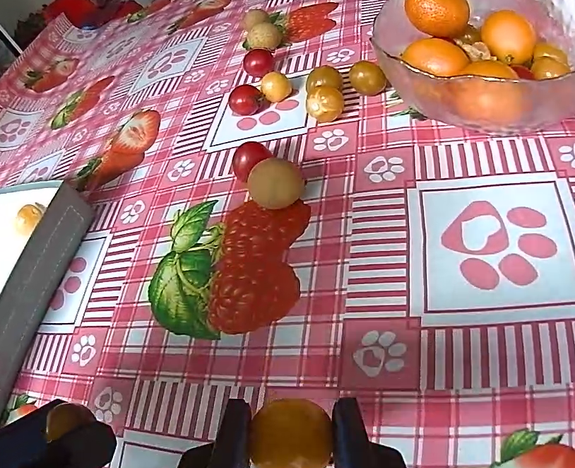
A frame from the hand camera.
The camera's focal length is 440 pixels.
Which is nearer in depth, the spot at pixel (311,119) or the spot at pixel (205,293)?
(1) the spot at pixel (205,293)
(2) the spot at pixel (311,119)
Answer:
1
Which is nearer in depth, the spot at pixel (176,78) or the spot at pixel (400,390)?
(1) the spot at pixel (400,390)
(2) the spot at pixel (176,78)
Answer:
1
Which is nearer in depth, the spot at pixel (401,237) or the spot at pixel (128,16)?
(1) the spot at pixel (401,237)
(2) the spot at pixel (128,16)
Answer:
1
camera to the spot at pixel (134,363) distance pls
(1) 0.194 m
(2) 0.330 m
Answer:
1
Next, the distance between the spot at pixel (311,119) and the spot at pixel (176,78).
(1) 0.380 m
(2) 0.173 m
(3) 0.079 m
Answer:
2
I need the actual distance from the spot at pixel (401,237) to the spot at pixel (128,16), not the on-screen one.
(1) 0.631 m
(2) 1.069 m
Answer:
1
